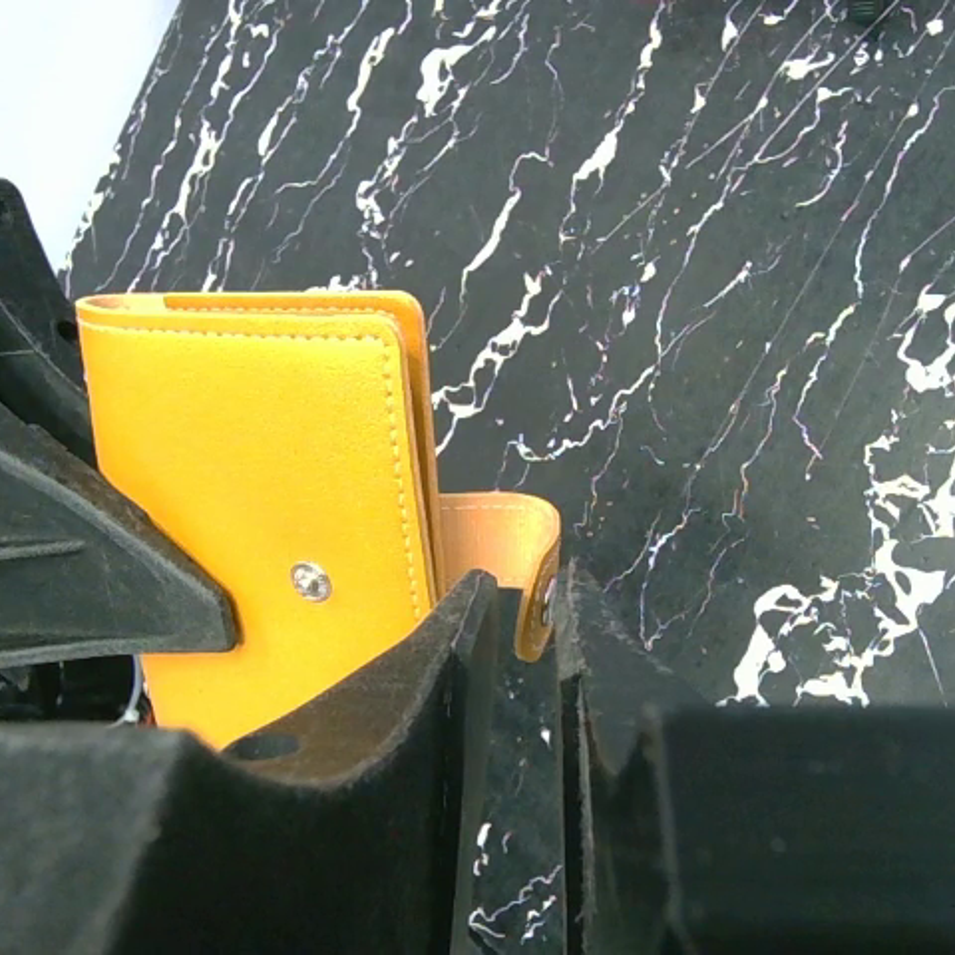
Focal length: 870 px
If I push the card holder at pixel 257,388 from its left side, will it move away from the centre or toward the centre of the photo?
toward the centre

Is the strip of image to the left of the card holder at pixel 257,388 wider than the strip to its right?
no

